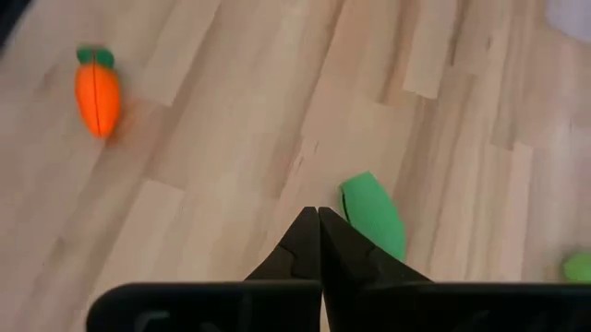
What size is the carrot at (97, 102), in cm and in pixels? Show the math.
Real span ~ 8.8 cm
Edges: (94, 47), (100, 136)
Span in the image = sqrt((100 - 94)**2 + (136 - 47)**2) = 89 px
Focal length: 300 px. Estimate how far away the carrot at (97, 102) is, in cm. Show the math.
Distance from the camera = focal length * real span / span in the image = 300 * 8.8 / 89 = 29.7 cm
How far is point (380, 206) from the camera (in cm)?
26.2
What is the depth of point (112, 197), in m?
0.290
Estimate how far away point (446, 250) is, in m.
0.300
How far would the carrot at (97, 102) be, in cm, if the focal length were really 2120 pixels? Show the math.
Distance from the camera = focal length * real span / span in the image = 2120 * 8.8 / 89 = 209.6 cm
